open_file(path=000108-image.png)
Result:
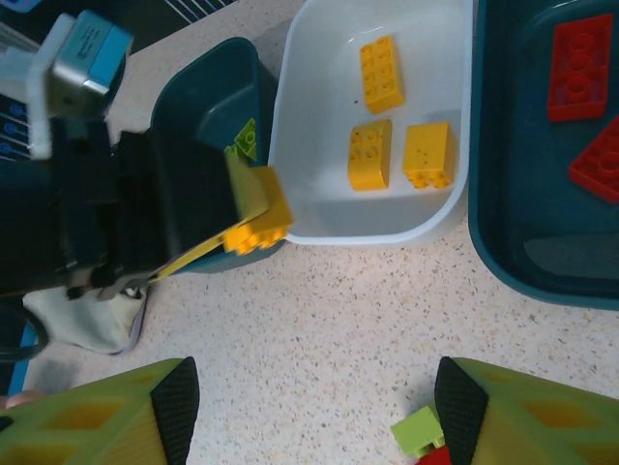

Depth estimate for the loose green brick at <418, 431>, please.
9.5 in

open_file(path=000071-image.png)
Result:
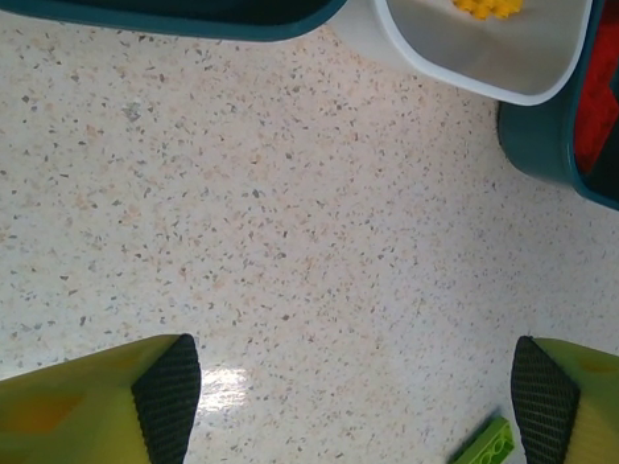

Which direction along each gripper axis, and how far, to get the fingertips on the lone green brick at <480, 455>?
Right by 3.9 in / down by 11.9 in / forward by 7.4 in

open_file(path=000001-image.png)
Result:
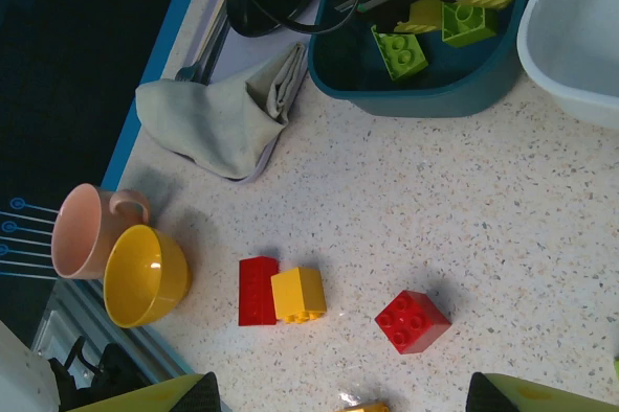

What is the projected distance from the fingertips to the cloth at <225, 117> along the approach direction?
16.0 in

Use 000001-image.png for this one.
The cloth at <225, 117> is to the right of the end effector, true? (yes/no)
No

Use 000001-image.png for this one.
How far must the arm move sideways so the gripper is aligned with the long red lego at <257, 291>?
Left by 3.0 in

